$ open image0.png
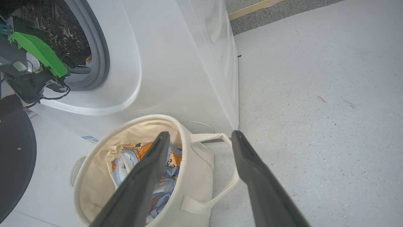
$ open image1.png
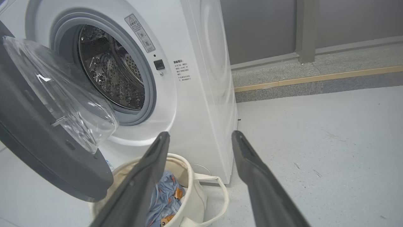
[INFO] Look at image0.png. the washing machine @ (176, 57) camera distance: 0.254 meters
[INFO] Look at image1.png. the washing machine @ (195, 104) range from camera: 0.393 meters
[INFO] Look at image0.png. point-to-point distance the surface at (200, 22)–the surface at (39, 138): 1.663 meters
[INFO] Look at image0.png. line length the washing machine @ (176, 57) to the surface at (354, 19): 0.786 meters
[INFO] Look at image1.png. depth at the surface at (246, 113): 0.955 meters
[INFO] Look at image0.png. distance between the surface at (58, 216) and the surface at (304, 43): 1.238 meters
